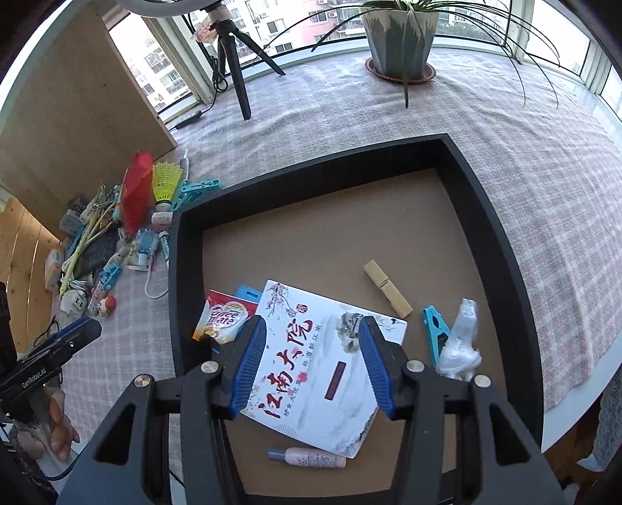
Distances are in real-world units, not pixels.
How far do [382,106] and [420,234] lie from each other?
218 millimetres

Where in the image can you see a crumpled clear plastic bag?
(460,342)

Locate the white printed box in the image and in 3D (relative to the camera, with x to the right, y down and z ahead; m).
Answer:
(311,357), at (0.000, 0.076, 0.173)

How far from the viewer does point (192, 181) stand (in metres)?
0.323

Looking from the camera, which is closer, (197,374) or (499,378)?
(197,374)

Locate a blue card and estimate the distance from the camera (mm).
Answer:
(248,293), 236 mm

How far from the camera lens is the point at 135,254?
0.287 m

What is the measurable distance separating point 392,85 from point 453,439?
19.64 inches

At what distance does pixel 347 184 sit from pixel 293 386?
0.208 meters

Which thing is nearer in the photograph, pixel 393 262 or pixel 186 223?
pixel 393 262

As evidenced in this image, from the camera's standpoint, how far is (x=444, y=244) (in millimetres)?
216

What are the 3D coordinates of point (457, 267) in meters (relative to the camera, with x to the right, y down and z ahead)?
(0.144, 0.009, 0.205)

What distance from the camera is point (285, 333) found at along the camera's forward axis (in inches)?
7.24

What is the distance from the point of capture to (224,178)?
0.309 meters

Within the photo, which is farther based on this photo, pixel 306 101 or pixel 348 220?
pixel 306 101

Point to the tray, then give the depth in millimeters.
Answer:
[502,256], 158 millimeters

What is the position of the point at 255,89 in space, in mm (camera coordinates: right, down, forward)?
(-112, -339, 383)

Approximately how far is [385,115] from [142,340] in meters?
0.469

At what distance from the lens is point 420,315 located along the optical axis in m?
0.200

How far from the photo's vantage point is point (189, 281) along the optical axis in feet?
0.762

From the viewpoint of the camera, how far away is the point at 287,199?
26.0 centimetres
